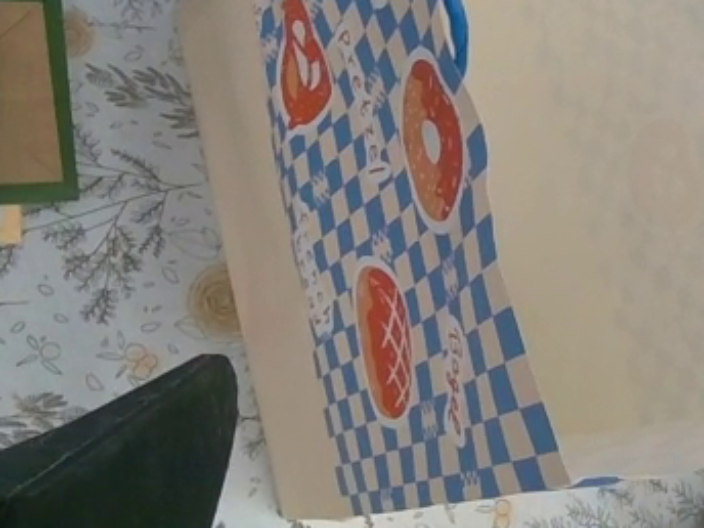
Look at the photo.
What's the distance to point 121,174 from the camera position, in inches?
18

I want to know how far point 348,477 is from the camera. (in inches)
14

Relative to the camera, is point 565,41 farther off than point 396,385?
Yes

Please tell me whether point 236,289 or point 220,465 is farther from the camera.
point 236,289

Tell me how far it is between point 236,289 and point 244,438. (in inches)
3

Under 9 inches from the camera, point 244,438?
No

